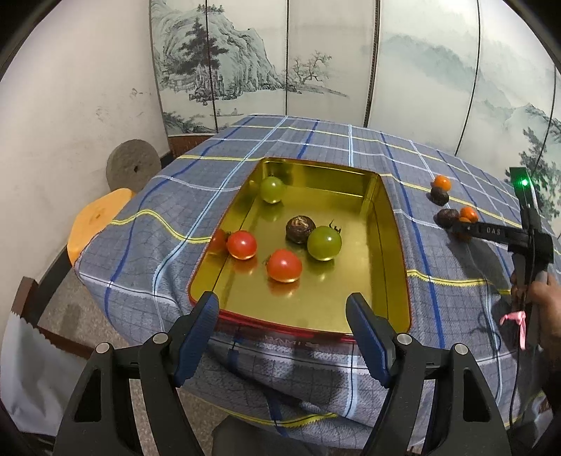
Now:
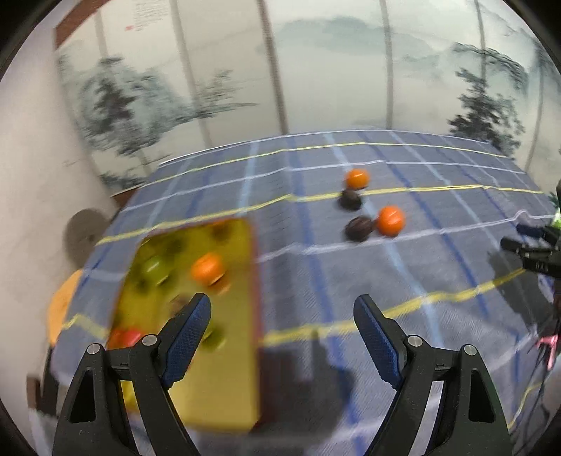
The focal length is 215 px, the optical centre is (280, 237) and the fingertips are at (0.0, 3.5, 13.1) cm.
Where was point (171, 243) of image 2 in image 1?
[284, 174]
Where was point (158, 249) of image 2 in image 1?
[274, 173]
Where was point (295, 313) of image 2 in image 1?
[408, 258]
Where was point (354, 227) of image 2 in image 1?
[444, 214]
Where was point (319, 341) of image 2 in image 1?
[422, 285]
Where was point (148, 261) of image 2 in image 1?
[269, 178]
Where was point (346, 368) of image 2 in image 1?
[439, 311]
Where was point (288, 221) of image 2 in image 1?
[395, 192]
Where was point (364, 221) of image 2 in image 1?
[453, 212]
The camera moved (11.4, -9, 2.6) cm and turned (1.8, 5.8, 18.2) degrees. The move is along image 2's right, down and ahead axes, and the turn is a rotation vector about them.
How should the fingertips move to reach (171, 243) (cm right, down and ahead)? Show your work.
Same point in image 1: (284, 174)
Lens distortion: too large to triangulate
Depth by eye ≈ 28.3 cm
Right of the camera ≈ -15.9 cm
Down from the camera ≈ 0.9 cm
From the fingertips = (right, down, depth) - fingertips = (-15.9, 0.9, 28.3) - (0.0, 3.5, 13.1) = (-15.9, -2.6, 15.2) cm
If I closed now, would that point be between the fingertips? no
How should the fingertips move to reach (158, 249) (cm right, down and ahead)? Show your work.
Same point in image 1: (274, 173)
Lens distortion: too large to triangulate
Depth by eye ≈ 28.6 cm
Right of the camera ≈ -18.5 cm
Down from the camera ≈ 1.9 cm
From the fingertips = (right, down, depth) - fingertips = (-18.5, 1.9, 28.6) - (0.0, 3.5, 13.1) = (-18.5, -1.6, 15.5) cm
If I closed now, would that point be between the fingertips? no
